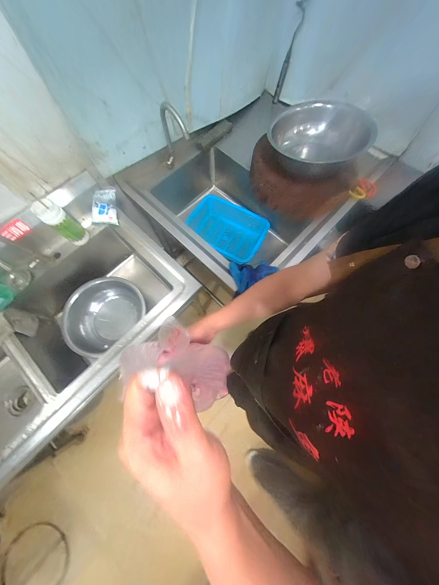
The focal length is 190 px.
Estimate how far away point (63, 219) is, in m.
0.631
